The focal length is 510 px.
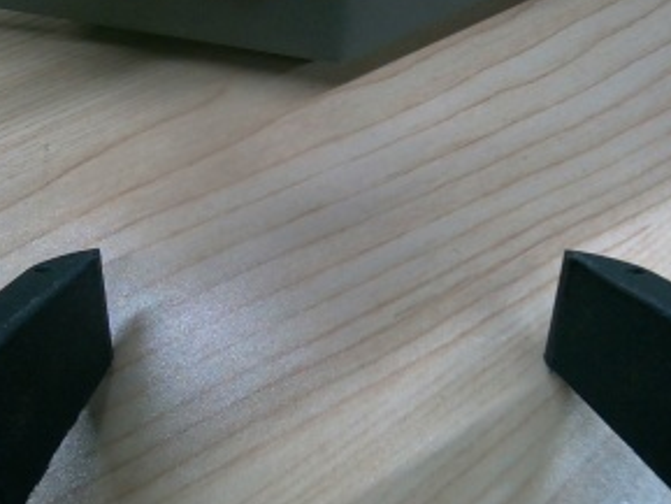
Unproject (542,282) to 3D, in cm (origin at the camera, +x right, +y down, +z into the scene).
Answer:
(5.3, 0.8, 13.9)

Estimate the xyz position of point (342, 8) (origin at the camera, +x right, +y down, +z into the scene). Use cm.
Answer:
(0.1, -6.1, 12.5)

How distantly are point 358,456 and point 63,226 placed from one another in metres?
0.092

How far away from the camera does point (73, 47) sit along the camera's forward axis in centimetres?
15.2

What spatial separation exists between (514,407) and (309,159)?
8.2 cm

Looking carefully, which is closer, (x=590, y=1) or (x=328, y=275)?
(x=328, y=275)

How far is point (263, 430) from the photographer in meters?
0.110

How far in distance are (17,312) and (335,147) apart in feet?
0.328

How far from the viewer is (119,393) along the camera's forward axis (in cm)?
10.8

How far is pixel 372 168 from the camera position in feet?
0.474

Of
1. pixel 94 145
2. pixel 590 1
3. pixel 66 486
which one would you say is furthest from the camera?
pixel 590 1

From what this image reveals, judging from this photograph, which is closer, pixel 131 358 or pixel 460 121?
pixel 131 358

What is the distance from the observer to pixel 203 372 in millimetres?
113

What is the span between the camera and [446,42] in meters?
0.170

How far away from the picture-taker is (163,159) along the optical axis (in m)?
0.138

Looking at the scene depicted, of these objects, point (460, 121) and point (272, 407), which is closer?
point (272, 407)

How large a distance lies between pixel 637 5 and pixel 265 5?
13.9 cm

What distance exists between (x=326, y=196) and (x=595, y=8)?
0.407ft

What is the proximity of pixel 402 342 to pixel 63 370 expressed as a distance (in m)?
0.078

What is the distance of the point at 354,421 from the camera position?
0.378 feet

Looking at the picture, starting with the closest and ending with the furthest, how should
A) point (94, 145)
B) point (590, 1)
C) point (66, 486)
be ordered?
point (66, 486)
point (94, 145)
point (590, 1)

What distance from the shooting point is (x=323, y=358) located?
121mm

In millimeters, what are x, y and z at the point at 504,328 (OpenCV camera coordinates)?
(42, 19, 132)
